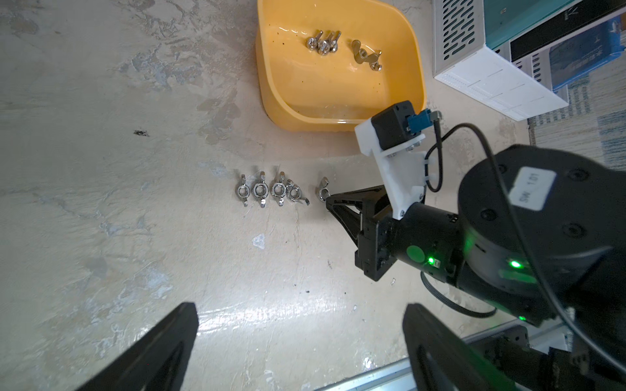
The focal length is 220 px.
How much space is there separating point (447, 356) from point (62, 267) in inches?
11.23

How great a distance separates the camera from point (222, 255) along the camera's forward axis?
0.245 metres

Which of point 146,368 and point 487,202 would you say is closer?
point 146,368

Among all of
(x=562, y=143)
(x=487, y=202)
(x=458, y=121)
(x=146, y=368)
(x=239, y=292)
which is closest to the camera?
(x=146, y=368)

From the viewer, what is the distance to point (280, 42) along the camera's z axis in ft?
0.993

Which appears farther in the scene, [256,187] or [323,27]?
[323,27]

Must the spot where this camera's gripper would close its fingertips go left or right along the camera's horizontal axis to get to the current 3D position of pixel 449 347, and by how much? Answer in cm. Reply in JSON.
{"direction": "right", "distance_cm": 4.9}

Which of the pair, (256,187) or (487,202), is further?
(256,187)

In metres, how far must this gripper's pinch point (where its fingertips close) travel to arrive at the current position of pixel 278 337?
0.204

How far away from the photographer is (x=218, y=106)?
263mm

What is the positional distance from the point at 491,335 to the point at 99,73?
2.302 ft

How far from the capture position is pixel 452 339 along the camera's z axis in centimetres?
7.4

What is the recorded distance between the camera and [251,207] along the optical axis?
0.868 ft

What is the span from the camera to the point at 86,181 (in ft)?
0.670

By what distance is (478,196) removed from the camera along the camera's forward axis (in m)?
0.121

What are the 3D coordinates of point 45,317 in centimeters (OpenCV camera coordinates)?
(-21.7, 10.1, 18.3)

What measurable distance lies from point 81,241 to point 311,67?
32.3 cm

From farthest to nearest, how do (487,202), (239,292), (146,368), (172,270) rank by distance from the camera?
(239,292), (172,270), (487,202), (146,368)

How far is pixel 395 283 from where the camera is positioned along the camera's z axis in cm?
34.5

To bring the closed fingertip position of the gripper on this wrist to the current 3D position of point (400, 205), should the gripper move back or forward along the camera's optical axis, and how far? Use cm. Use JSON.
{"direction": "forward", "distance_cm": 10.2}

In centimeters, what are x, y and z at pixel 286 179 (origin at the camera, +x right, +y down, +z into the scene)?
(-2.3, -1.3, 28.6)

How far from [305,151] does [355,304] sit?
8.45 inches

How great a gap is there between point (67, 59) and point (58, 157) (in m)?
0.090

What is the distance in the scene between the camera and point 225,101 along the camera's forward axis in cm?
26.8

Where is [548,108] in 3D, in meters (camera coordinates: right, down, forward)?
(0.564, -0.176, 0.504)

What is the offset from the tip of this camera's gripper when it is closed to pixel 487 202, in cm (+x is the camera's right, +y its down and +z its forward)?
(9.9, -4.4, 2.3)

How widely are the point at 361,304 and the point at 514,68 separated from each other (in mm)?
478
